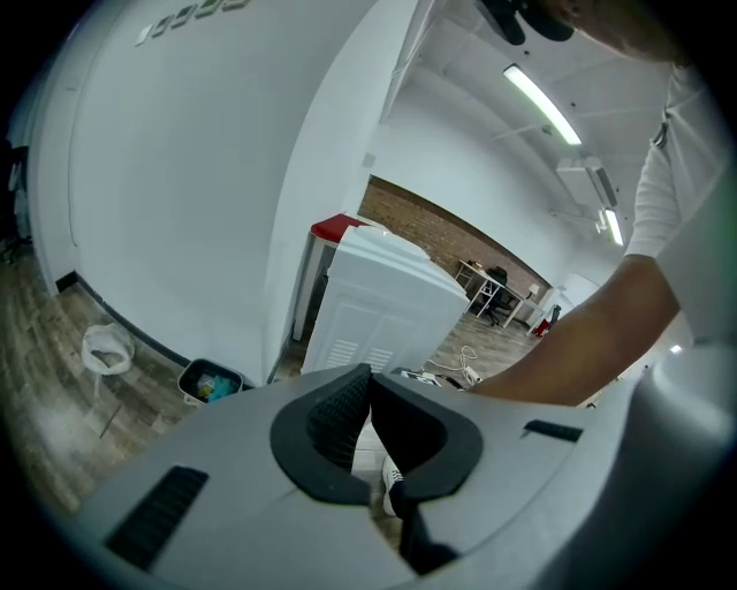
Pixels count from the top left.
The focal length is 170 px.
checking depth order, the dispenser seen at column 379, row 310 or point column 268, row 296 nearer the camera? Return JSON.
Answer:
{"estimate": "dispenser seen at column 379, row 310"}
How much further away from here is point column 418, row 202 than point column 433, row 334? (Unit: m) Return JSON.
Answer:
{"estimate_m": 2.21}
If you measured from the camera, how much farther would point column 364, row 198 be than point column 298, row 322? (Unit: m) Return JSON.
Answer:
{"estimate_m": 1.51}
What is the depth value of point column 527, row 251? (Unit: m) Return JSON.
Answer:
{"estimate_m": 2.84}
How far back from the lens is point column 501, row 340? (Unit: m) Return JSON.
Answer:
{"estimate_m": 2.34}
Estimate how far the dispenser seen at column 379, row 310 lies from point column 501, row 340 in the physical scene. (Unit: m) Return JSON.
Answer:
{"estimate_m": 3.01}
